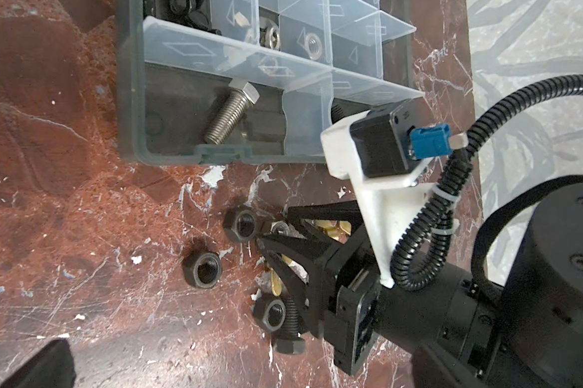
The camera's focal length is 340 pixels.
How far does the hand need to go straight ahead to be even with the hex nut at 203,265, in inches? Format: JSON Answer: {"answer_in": 4.9}
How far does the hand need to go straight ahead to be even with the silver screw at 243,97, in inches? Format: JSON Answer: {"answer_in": 7.2}
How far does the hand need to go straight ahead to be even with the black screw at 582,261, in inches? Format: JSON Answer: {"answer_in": 1.0}
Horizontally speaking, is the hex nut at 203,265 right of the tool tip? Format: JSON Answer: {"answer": false}
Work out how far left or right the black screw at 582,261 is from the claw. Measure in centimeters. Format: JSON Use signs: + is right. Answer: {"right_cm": 11.4}
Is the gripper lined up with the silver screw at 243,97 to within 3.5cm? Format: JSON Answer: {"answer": true}
